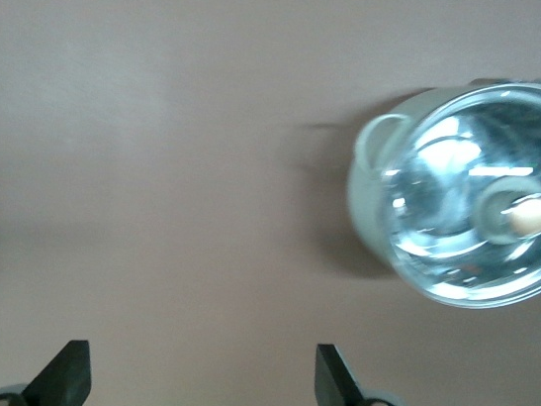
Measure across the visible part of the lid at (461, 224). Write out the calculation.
Physical span: about 22.6 cm
Opposite edges: (461, 96), (461, 305)
Span in the image = 305 - 96 = 209 px
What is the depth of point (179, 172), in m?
0.547
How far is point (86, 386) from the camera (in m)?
0.148
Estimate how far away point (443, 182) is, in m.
0.483
